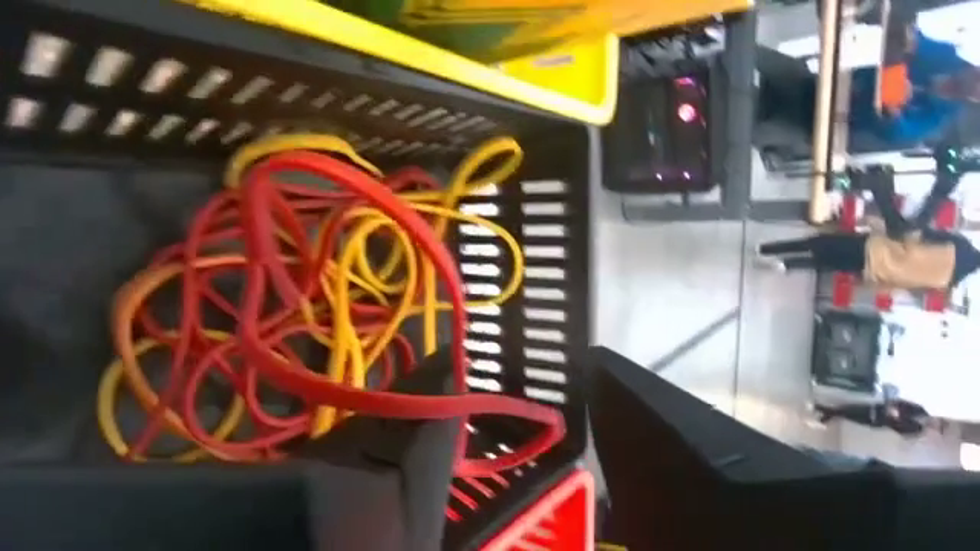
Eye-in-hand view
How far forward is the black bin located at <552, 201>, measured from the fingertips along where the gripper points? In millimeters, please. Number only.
60
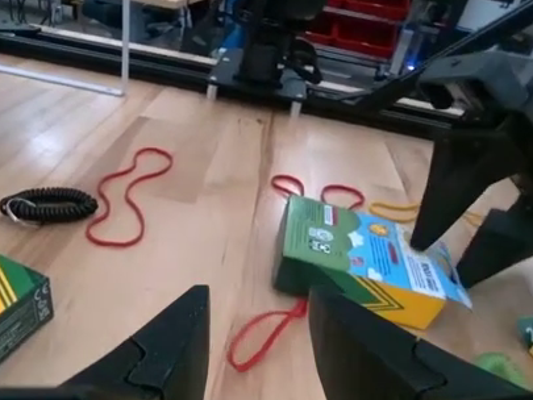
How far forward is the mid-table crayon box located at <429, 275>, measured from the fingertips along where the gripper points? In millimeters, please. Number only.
132
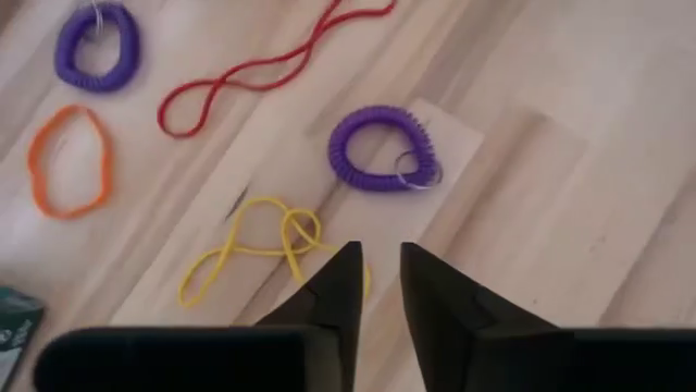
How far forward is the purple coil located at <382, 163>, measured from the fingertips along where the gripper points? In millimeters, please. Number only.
83
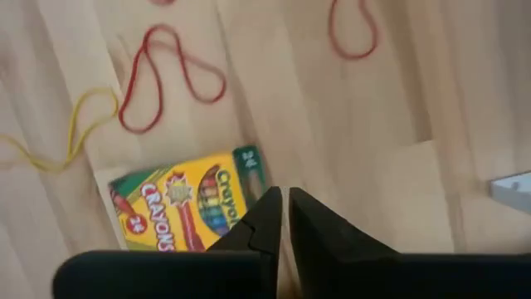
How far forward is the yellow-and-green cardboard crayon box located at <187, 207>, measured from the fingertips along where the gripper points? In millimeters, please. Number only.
75
